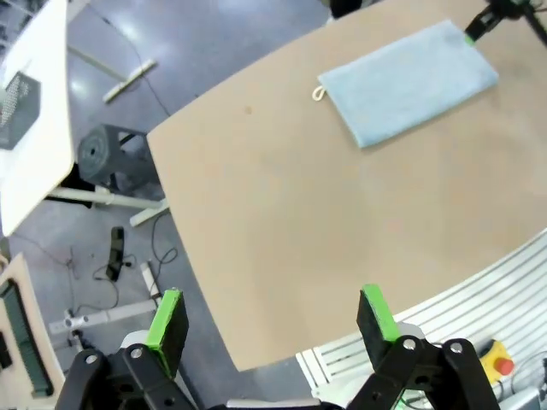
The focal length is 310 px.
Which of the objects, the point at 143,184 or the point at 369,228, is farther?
the point at 143,184

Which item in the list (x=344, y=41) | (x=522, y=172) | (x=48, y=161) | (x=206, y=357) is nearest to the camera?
(x=522, y=172)

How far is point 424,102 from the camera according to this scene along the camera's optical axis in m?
0.526

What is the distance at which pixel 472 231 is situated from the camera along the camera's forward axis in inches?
19.09

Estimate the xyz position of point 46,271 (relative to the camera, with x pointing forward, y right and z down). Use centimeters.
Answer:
(209.4, -190.6, 50.9)

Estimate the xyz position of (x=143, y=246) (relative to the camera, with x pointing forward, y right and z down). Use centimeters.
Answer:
(176.8, -78.5, 21.6)

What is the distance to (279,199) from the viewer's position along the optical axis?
0.600 metres

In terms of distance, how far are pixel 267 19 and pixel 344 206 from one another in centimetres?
159.8

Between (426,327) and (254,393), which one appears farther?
(254,393)

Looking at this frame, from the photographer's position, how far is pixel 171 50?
1.848 meters

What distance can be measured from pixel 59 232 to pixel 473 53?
2.674 metres

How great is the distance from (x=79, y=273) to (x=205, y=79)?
1622mm

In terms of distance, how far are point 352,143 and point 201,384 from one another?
1.660m

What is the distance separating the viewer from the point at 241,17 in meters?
1.704

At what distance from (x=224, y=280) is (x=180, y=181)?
0.785 feet

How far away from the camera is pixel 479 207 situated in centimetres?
48.3

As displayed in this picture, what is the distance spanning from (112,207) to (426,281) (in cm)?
192.2

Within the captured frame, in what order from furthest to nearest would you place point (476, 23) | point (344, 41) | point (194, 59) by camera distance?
point (194, 59)
point (344, 41)
point (476, 23)

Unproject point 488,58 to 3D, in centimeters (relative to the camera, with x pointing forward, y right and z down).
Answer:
(48.6, 45.9, -32.4)

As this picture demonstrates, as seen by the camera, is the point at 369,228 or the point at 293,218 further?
the point at 293,218

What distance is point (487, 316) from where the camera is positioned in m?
0.571

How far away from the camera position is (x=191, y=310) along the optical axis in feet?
5.418

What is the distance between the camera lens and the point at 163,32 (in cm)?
189.6
